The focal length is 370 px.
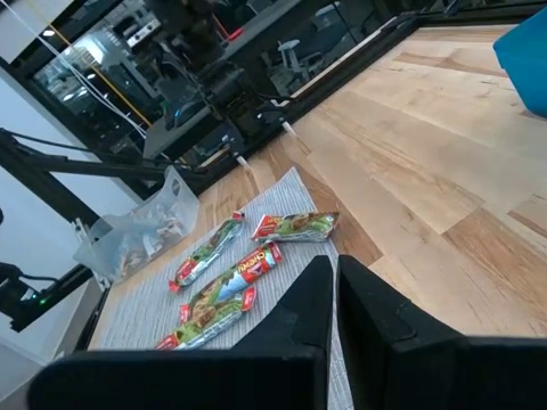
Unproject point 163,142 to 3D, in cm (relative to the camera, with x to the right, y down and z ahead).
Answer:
(-31.7, -18.0, 109.3)

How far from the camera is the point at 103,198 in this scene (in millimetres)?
2938

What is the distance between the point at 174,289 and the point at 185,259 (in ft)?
0.252

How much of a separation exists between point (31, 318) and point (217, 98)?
60.2 centimetres

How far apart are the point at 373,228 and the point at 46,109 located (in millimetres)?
3526

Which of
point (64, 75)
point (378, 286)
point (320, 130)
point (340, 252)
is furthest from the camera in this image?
point (64, 75)

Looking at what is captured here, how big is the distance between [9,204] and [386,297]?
3.401 m

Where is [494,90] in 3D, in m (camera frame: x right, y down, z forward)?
(0.238, -0.124, 0.382)

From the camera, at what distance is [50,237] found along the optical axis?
299.3 cm

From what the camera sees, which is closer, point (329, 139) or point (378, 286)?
point (378, 286)

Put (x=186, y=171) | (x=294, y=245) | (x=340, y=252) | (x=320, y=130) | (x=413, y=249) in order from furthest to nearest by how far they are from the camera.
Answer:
(x=186, y=171)
(x=320, y=130)
(x=294, y=245)
(x=340, y=252)
(x=413, y=249)

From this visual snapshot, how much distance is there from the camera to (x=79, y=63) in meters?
3.229

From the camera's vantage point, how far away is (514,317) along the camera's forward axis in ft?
0.662

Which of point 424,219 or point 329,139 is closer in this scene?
point 424,219

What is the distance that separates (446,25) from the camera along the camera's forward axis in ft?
2.024

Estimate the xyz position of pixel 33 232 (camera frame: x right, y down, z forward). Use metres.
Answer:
(-1.835, 0.215, 2.929)

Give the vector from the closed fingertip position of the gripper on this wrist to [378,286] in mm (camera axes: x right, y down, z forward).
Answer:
(5, -1, -29)

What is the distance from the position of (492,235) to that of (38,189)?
721mm

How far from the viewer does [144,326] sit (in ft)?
1.568

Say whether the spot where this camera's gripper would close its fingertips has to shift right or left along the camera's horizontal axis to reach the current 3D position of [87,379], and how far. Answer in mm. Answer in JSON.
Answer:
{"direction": "left", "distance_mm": 35}

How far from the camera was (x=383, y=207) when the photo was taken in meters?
0.352

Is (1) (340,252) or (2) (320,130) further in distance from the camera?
(2) (320,130)

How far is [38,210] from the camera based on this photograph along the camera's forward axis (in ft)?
9.666

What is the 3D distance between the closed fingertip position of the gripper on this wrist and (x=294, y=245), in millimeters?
292

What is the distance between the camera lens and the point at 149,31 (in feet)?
1.627

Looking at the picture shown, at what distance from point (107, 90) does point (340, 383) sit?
3.632 m

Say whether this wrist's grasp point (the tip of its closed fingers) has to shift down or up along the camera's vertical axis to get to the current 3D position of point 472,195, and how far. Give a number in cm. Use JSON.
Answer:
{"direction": "up", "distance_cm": 2.7}
